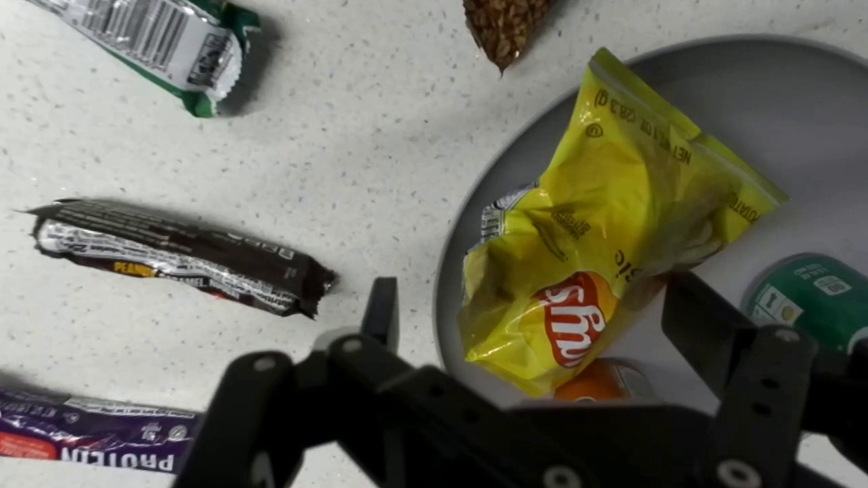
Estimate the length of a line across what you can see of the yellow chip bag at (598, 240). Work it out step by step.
Physical size: about 12.8 cm
Opposite edges: (492, 371), (693, 124)
Size in pixels = sqrt((693 - 492)^2 + (371 - 124)^2) = 318 px
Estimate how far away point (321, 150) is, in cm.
23.3
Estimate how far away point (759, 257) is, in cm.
26.2
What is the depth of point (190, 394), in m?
0.292
